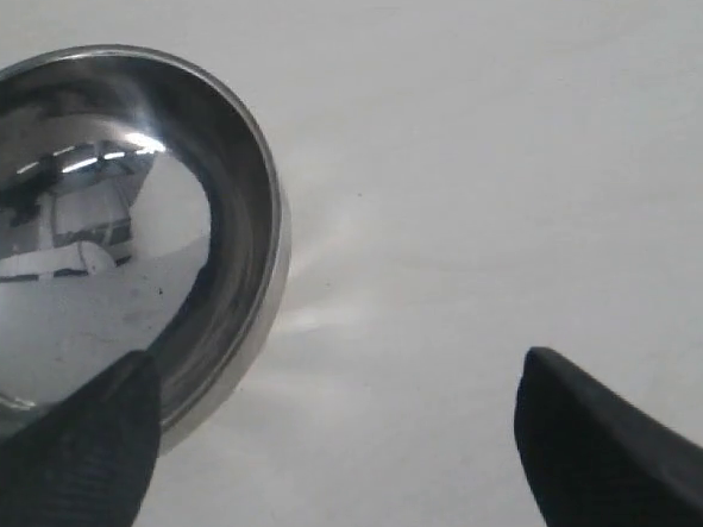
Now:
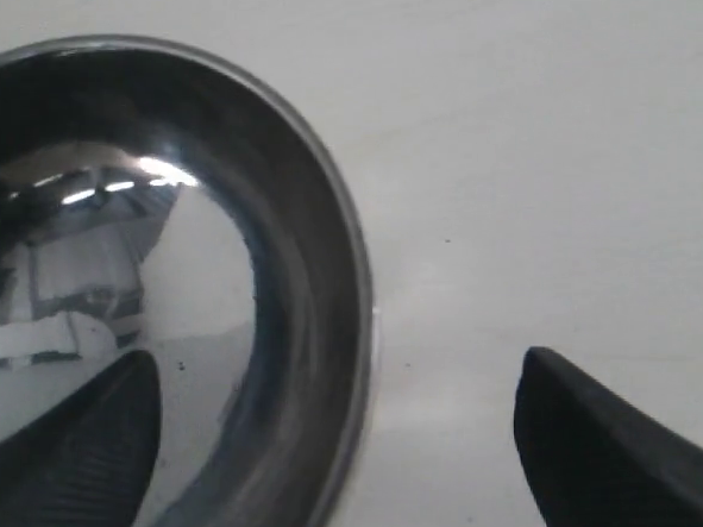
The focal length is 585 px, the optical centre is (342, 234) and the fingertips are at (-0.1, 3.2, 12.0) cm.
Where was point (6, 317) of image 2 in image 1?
[34, 245]
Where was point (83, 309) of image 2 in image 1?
[89, 239]
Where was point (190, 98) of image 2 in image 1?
[165, 91]
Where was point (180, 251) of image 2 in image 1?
[158, 198]
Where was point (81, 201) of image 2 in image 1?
[87, 166]
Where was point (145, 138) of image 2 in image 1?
[133, 120]
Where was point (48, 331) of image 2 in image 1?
[64, 255]
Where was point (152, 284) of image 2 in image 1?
[138, 222]
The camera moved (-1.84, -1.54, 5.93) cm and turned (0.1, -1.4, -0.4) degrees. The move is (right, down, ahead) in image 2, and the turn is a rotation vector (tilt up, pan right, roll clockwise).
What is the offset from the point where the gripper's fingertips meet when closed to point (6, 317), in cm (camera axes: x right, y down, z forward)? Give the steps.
Match in image 1: (34, 245)
Lens distortion: small
Without the rotation = (34, 245) rotated by (-0.1, 1.4, 0.4) degrees = (52, 244)
Parallax in y = 244 - 317 = -73 px
Pixels from centre = 244 - 234 = 10 px
Depth = (focal length * move down - pixels from centre * move ahead) / parallax = (585 * (-1.54) - 10 * 5.93) / (-73) = (-900.9 - 59.3) / (-73) = -960.2 / (-73) = 13.2 cm
Right of the camera = (x - centre x) * depth / focal length = (6 - 342) * 13.2 / 585 = -7.6 cm
Down from the camera = (y - centre y) * depth / focal length = (317 - 234) * 13.2 / 585 = 1.9 cm
Offset = (right, down, depth) - fingertips = (-7.6, 1.9, 13.2) - (-0.1, 3.2, 12.0) = (-7.5, -1.3, 1.2) cm
If I closed now, would that point be between the fingertips? no
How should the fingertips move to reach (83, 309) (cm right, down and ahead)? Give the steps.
Match in image 1: (89, 239)
Lens distortion: small
Without the rotation = (89, 239) rotated by (-0.1, 1.4, 0.4) degrees = (106, 238)
Parallax in y = 238 - 309 = -71 px
Pixels from centre = 238 - 234 = 4 px
Depth = (focal length * move down - pixels from centre * move ahead) / parallax = (585 * (-1.54) - 4 * 5.93) / (-71) = (-900.9 - 23.72) / (-71) = -924.62 / (-71) = 13.0 cm
Right of the camera = (x - centre x) * depth / focal length = (83 - 342) * 13.0 / 585 = -5.8 cm
Down from the camera = (y - centre y) * depth / focal length = (309 - 234) * 13.0 / 585 = 1.7 cm
Offset = (right, down, depth) - fingertips = (-5.8, 1.7, 13.0) - (-0.1, 3.2, 12.0) = (-5.7, -1.5, 1.0) cm
If I closed now, would that point be between the fingertips? no
